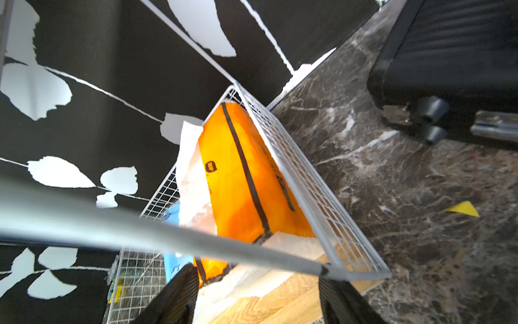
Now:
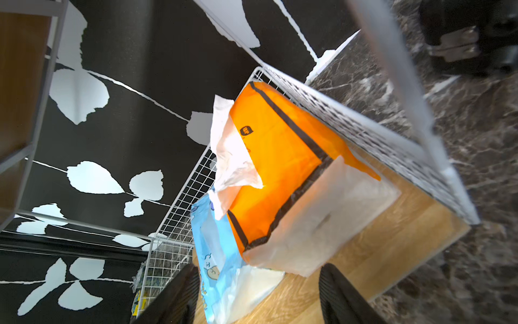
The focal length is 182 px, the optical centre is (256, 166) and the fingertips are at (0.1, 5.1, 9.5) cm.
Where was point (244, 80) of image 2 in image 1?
[218, 95]
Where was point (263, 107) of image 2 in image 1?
[229, 143]
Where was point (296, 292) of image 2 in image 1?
[251, 307]
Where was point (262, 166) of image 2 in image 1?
[219, 214]
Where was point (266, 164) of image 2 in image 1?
[222, 213]
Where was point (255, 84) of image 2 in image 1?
[227, 106]
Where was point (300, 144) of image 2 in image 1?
[251, 205]
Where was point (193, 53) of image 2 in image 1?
[164, 58]
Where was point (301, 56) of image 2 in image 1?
[277, 67]
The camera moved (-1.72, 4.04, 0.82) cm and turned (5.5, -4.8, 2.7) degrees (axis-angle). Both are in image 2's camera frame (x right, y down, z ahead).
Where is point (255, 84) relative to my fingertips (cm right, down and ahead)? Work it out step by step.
Same point in image 1: (227, 106)
Lens distortion: small
With the camera's turn undone = (227, 106) rotated by (-5.5, 4.8, -2.7) degrees = (241, 126)
Disparity in y = 126 − 84 = 42 px
Pixels from centre = 126 − 166 = -40 px
Depth = (focal length × move down − pixels from centre × move ahead) / disparity = (182 × 4.04 − (-40) × 0.82) / 42 = (735.28 − (-32.8)) / 42 = 768.08 / 42 = 18.3 cm
Right of the camera ≈ -0.1 cm
Down from the camera ≈ -7.7 cm
From the fingertips = (right, down, depth) − fingertips = (-0.1, -7.7, 18.3) − (0.1, 5.1, 9.5) = (-0.2, -12.8, 8.8) cm
Between the fingers? no
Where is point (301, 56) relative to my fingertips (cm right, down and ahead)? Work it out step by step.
Same point in image 1: (277, 67)
Lens distortion: small
With the camera's turn undone = (277, 67) rotated by (-5.5, 4.8, -2.7) degrees = (287, 86)
Disparity in y = 86 − 56 = 30 px
Pixels from centre = 86 − 166 = -80 px
Depth = (focal length × move down − pixels from centre × move ahead) / disparity = (182 × 4.04 − (-80) × 0.82) / 30 = (735.28 − (-65.6)) / 30 = 800.88 / 30 = 26.7 cm
Right of the camera ≈ 6.6 cm
Down from the camera ≈ -15.2 cm
From the fingertips = (right, down, depth) − fingertips = (6.6, -15.2, 26.7) − (0.1, 5.1, 9.5) = (6.5, -20.3, 17.2) cm
Between the fingers? no
